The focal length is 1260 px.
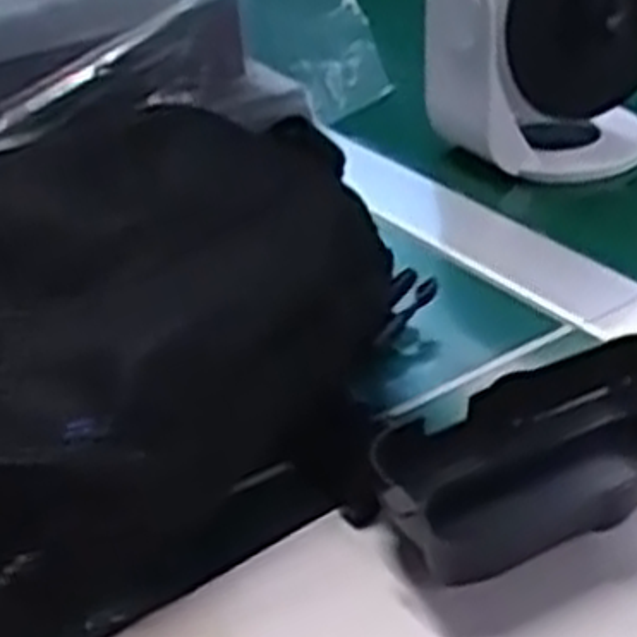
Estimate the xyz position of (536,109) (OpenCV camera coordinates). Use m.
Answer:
(0.098, -0.094, 0.561)

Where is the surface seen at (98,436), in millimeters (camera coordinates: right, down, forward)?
(-59, 32, 345)

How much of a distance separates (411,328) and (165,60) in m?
0.14

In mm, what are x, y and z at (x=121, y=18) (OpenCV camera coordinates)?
(-69, -106, 459)

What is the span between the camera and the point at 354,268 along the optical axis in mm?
438

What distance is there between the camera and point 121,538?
0.34 m

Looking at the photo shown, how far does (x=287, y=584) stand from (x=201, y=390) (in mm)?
64

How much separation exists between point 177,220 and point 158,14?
10.9 centimetres

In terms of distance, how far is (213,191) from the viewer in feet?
1.35

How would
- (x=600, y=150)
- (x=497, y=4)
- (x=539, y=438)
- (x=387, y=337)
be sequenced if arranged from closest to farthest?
(x=539, y=438) → (x=387, y=337) → (x=497, y=4) → (x=600, y=150)

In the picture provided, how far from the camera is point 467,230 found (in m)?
0.56

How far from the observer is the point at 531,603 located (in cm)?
32.8

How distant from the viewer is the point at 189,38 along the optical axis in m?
0.48

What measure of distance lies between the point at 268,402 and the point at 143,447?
50mm

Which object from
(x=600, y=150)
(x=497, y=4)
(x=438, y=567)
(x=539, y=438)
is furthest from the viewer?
(x=600, y=150)

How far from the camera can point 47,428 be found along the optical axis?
33.7cm

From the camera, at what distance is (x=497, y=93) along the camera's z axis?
545 millimetres

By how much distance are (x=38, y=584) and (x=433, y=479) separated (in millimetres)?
110

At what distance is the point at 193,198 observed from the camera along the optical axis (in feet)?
1.32

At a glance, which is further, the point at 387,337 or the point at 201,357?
the point at 387,337

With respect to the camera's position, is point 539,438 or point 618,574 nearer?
point 618,574

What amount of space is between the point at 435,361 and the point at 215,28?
154 mm

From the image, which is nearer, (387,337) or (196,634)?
(196,634)
